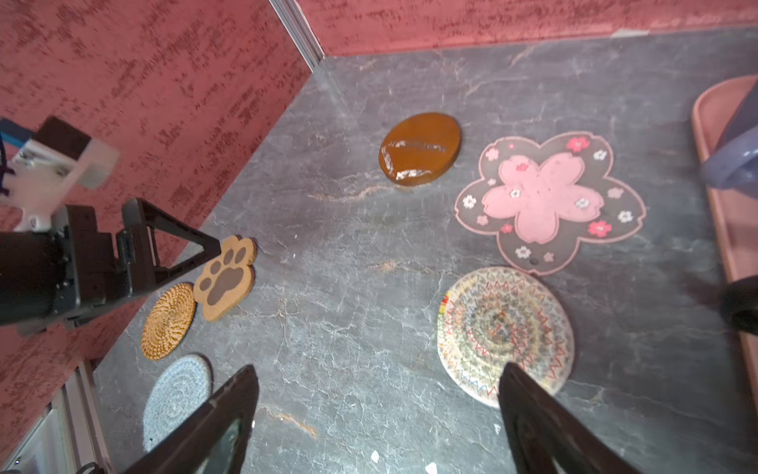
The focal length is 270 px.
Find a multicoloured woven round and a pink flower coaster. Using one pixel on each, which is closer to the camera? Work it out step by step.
Multicoloured woven round: at (503, 320), depth ~ 22.7 cm
Pink flower coaster: at (546, 200), depth ~ 26.1 cm
Depths: 22.7 < 26.1
Closer: multicoloured woven round
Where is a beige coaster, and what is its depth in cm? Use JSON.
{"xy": [225, 282], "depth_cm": 39.2}
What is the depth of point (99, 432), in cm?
36.9
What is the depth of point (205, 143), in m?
0.52
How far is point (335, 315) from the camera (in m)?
0.30
